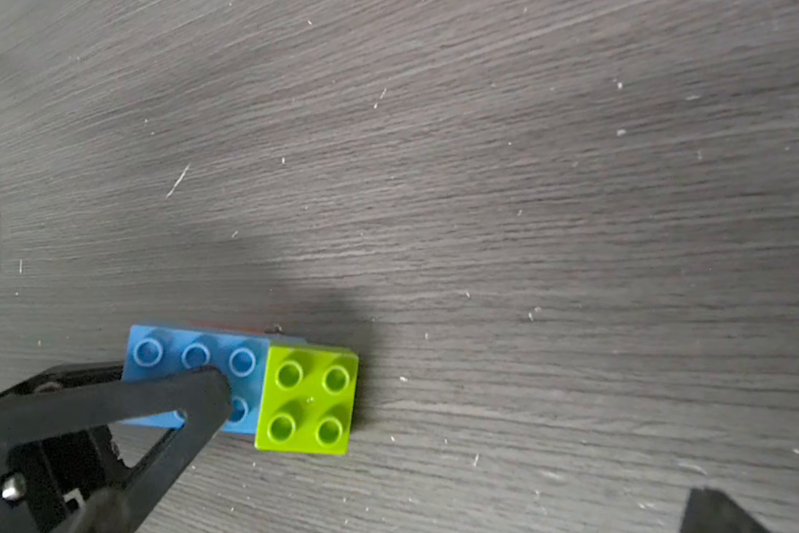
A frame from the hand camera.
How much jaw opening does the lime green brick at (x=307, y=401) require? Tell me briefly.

roughly 0.031 metres

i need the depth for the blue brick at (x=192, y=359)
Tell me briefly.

0.202 metres.

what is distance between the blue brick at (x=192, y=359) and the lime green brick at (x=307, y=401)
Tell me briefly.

About 0.043 metres.

